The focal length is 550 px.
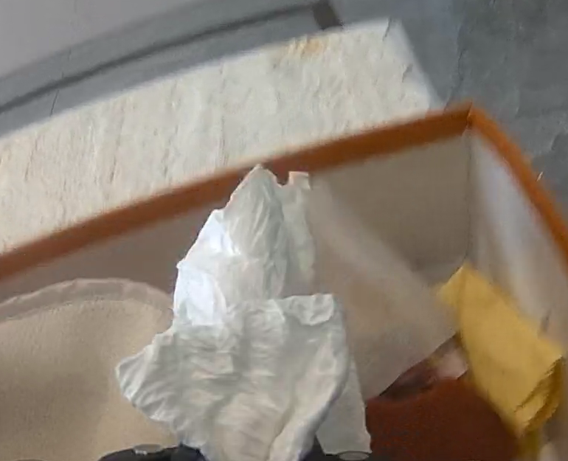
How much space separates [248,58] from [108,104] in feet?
0.465

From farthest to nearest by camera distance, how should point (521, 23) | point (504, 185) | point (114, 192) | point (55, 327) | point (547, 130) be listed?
point (521, 23), point (547, 130), point (114, 192), point (504, 185), point (55, 327)

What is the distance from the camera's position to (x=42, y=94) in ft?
4.781

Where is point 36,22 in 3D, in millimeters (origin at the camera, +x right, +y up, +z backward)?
(-742, 660, -1504)

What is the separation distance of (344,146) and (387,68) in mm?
247

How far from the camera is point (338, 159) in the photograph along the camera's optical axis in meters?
0.247

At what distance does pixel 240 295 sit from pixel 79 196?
0.352m

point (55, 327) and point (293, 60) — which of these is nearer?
point (55, 327)

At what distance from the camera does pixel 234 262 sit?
0.125m

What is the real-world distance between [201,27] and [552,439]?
4.744 feet

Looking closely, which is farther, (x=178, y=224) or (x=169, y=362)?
(x=178, y=224)

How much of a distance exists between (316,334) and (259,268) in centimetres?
2.3

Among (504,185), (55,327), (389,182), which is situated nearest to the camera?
(55,327)

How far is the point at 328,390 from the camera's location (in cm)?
10.3

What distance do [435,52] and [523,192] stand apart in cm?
106.1

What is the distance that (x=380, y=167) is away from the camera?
0.835 ft

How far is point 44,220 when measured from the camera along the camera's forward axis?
42.3cm

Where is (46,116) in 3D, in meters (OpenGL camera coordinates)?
(-0.626, 0.320, -1.372)

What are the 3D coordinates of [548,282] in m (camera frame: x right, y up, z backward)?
(0.108, -0.018, -0.207)

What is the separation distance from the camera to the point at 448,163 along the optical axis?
0.259 metres

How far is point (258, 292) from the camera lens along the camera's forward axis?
0.120 meters

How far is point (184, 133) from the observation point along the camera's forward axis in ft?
1.484

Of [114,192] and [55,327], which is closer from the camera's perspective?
[55,327]
